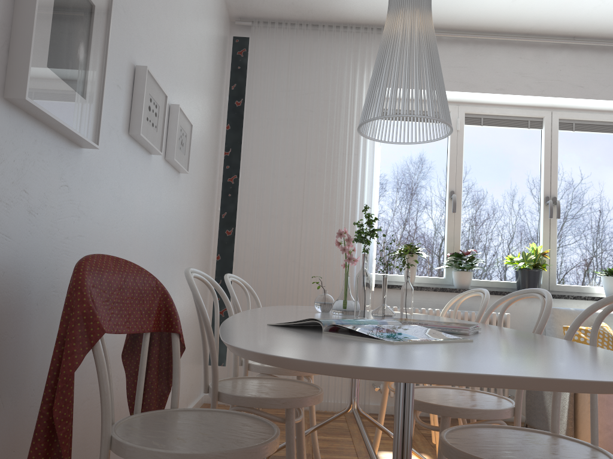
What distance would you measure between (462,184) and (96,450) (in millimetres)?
3314

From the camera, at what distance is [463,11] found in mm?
3788

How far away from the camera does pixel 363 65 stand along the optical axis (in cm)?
403

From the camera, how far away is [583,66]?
4.10m

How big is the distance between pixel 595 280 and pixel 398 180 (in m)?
1.75

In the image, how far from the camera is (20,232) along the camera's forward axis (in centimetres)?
130

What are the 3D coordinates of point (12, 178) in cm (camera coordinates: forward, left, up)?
(125, 69, 14)

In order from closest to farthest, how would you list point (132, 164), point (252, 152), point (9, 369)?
point (9, 369) → point (132, 164) → point (252, 152)

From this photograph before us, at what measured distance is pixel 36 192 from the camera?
1364 millimetres

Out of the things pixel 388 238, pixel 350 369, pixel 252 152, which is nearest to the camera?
pixel 350 369

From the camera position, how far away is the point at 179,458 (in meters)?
1.09

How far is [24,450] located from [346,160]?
2991mm

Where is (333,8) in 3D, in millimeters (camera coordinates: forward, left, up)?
(3859, -194, 1675)

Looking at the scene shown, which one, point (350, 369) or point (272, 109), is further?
point (272, 109)

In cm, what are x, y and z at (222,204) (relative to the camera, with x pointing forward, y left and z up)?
(401, 64, 26)

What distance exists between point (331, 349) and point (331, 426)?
2761 mm

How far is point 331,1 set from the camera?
3.77 m

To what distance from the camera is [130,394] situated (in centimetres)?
149

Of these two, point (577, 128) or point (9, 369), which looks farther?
point (577, 128)

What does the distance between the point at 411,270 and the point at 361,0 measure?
77.3 inches

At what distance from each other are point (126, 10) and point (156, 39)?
0.38 metres

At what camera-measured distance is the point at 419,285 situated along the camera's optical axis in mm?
4167

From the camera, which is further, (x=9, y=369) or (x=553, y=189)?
(x=553, y=189)
